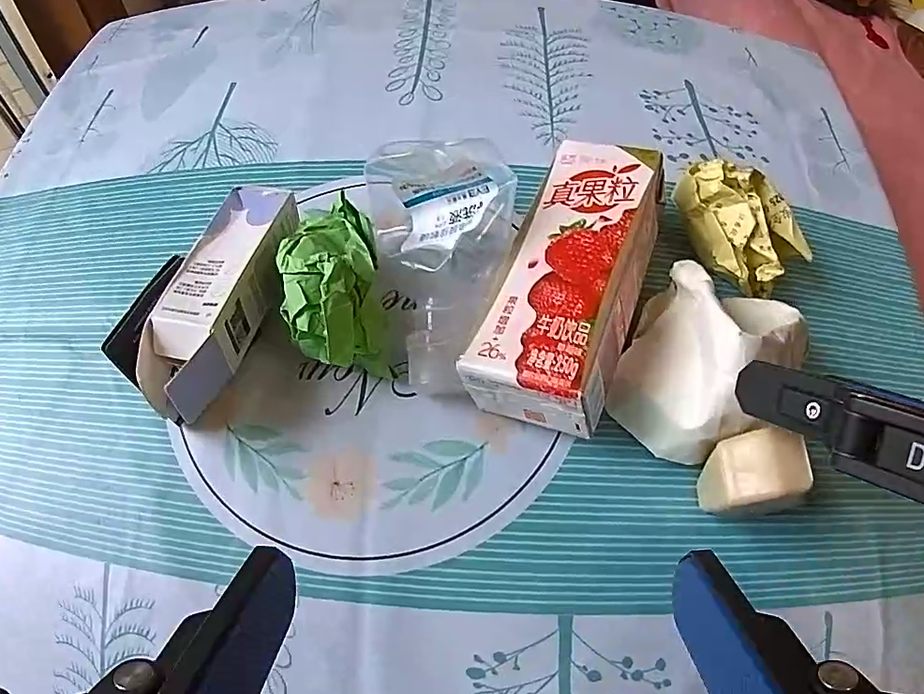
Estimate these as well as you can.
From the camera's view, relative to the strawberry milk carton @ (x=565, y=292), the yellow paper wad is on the right.
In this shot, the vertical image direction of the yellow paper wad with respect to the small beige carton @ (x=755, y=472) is up.
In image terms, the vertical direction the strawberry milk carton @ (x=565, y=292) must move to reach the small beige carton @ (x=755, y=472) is down.
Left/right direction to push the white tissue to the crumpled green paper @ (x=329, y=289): left.
